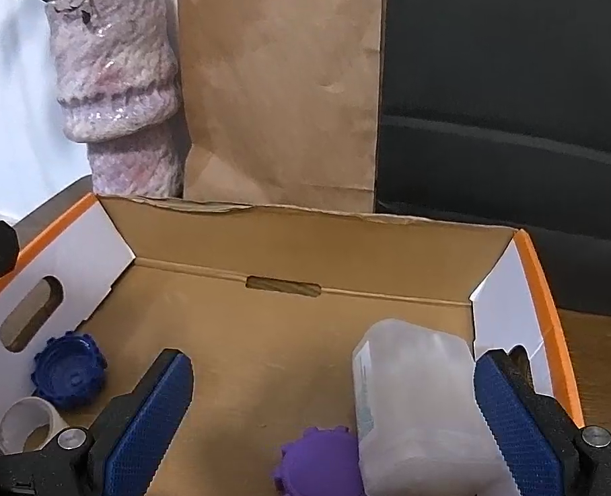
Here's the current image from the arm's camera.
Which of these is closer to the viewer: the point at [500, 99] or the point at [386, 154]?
The point at [500, 99].
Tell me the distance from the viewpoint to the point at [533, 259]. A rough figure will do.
21 cm.
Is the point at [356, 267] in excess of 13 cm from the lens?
Yes.
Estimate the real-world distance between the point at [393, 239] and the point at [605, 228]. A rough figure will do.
15 cm.
